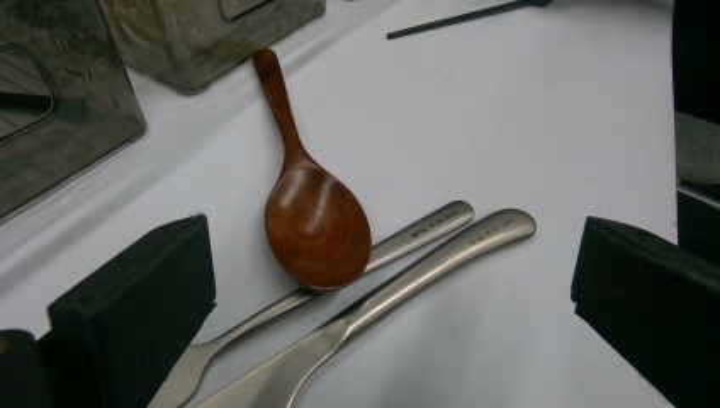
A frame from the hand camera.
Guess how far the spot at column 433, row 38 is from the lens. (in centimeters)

29 centimeters

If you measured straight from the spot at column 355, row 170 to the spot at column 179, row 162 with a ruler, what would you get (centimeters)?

9 centimeters

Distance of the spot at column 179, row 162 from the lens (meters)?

0.19 meters

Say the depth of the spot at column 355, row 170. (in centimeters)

19 centimeters

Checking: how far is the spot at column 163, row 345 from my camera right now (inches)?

3 inches

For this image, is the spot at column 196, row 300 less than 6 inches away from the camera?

Yes

